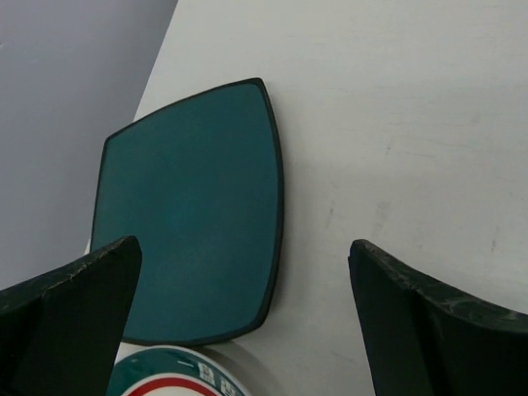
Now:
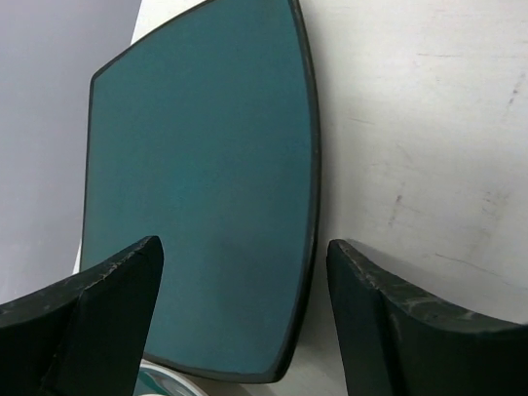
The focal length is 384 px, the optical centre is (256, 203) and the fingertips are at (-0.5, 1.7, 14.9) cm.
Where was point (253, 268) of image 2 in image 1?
[236, 261]
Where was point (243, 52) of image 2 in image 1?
[230, 125]
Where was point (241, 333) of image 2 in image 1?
[228, 305]
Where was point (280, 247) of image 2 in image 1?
[257, 243]
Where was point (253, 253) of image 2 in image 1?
[236, 251]
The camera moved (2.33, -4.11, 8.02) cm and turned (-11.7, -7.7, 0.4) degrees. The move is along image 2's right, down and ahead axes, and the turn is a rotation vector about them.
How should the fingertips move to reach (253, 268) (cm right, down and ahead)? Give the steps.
Same point in image 1: (236, 261)
Lens distortion: small
With the camera's turn undone = (236, 261) rotated by (11.7, 7.7, -0.4) degrees = (288, 182)
Shift in y = 182 - 268 = -86 px
Pixels from centre = 182 - 203 = -21 px
Depth = (focal length × move down - pixels from centre × move ahead) / shift = (384 × (-4.11) - (-21) × 8.02) / (-86) = (-1578.24 - (-168.42)) / (-86) = -1409.82 / (-86) = 16.4 cm
Right of the camera = (x - centre x) × depth / focal length = (253 - 256) × 16.4 / 384 = -0.1 cm
Down from the camera = (y - centre y) × depth / focal length = (268 - 203) × 16.4 / 384 = 2.8 cm
From the fingertips = (right, down, depth) - fingertips = (-0.1, 2.8, 16.4) - (-0.5, 1.7, 14.9) = (0.4, 1.1, 1.5) cm
Between the fingers? no
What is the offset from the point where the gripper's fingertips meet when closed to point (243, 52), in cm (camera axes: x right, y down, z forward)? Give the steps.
Same point in image 1: (230, 125)
Lens distortion: small
With the camera's turn undone = (230, 125) rotated by (11.7, 7.7, -0.4) degrees = (281, 38)
Shift in x = 281 - 243 = 38 px
Pixels from centre = 281 - 256 = 25 px
Depth = (focal length × move right - pixels from centre × move ahead) / shift = (384 × 2.33 - 25 × 8.02) / 38 = (894.72 - 200.5) / 38 = 694.22 / 38 = 18.3 cm
Right of the camera = (x - centre x) × depth / focal length = (243 - 256) × 18.3 / 384 = -0.6 cm
Down from the camera = (y - centre y) × depth / focal length = (52 - 203) × 18.3 / 384 = -7.2 cm
From the fingertips = (right, down, depth) - fingertips = (-0.6, -7.2, 18.3) - (-0.5, 1.7, 14.9) = (-0.1, -8.9, 3.4) cm
Between the fingers? no
